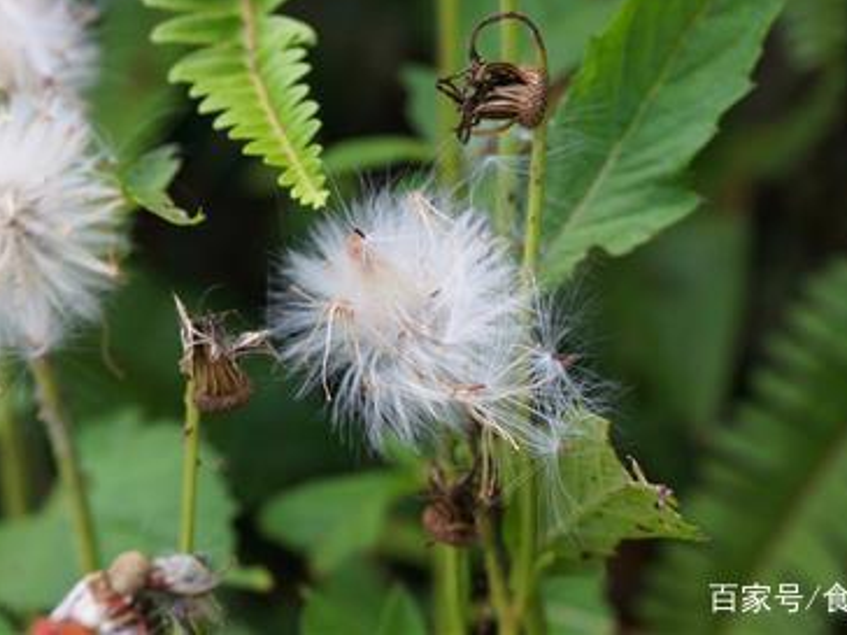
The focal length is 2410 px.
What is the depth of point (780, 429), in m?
0.316
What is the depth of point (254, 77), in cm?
19.0
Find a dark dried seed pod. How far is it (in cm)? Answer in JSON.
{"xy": [499, 87], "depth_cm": 17.8}
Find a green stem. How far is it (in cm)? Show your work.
Position in the image: (66, 461)
Opposite edges: (40, 359), (91, 571)
Size in pixels = √((91 - 40)² + (571 - 359)²) = 218 px
Real size ≈ 1.9 cm
Distance = focal length × real size / size in pixels = 2410 × 1.9 / 218 = 21.0 cm
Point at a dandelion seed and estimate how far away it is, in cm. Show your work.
Position in the image: (406, 319)
Opposite edges: (310, 243), (522, 415)
Size in pixels = √((522 - 310)² + (415 - 243)²) = 273 px
Real size ≈ 2.0 cm
Distance = focal length × real size / size in pixels = 2410 × 2.0 / 273 = 17.7 cm
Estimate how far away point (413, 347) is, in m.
0.180
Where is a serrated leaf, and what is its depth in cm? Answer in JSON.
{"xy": [117, 510], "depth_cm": 24.7}
